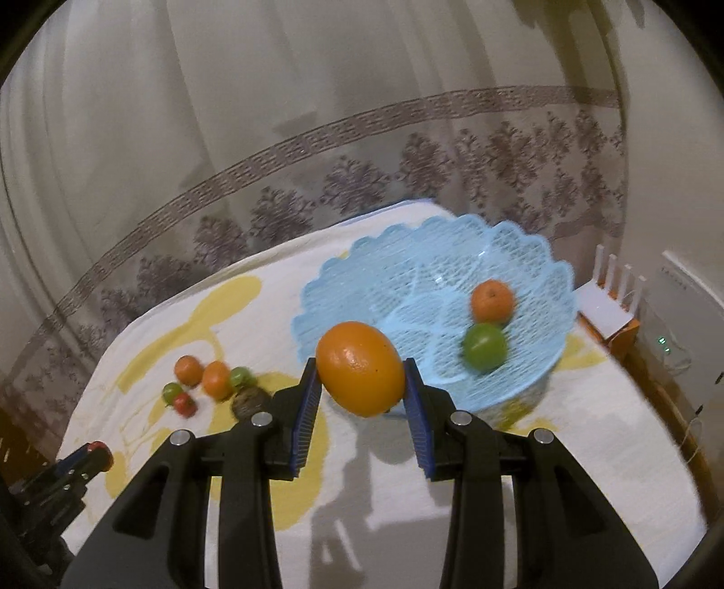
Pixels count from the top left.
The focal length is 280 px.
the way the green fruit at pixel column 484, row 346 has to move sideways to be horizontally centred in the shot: left.
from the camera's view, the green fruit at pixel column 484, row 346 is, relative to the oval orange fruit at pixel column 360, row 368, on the right.
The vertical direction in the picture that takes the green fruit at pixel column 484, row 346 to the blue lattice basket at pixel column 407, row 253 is up.
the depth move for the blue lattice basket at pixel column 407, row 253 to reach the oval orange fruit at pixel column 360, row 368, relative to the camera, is closer
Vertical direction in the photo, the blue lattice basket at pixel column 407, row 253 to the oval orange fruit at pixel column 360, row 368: down.
